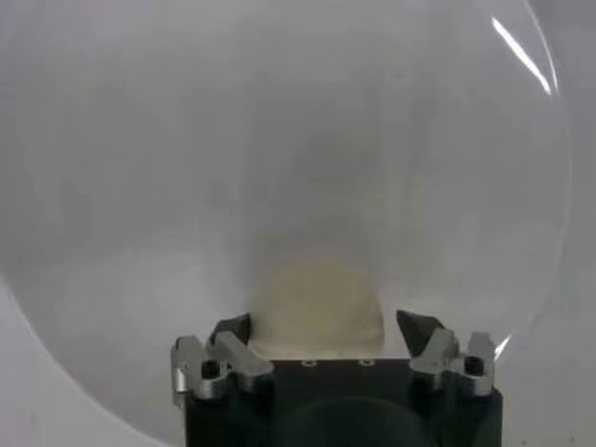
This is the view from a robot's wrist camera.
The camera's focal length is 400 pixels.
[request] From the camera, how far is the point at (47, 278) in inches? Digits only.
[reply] 7.8
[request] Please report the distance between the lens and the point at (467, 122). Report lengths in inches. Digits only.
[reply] 9.2
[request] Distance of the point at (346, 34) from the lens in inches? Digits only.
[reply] 8.7
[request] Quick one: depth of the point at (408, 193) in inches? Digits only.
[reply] 9.3
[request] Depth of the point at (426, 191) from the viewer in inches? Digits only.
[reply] 9.4
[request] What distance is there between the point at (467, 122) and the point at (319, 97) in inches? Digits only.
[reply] 3.6
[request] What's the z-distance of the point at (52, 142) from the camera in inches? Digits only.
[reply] 7.6
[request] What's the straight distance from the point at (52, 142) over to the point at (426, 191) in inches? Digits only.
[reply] 7.9
